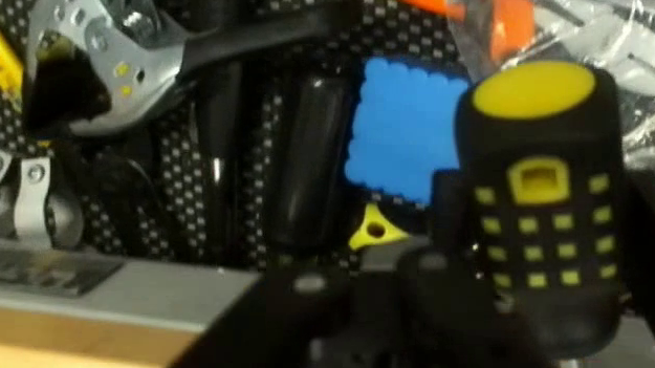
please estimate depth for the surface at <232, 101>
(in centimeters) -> 30.9 centimetres
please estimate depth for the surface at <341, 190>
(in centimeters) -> 29.9 centimetres
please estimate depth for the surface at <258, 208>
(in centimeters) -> 33.8 centimetres
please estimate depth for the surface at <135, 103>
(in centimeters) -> 29.5 centimetres
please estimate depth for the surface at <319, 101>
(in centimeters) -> 28.6 centimetres
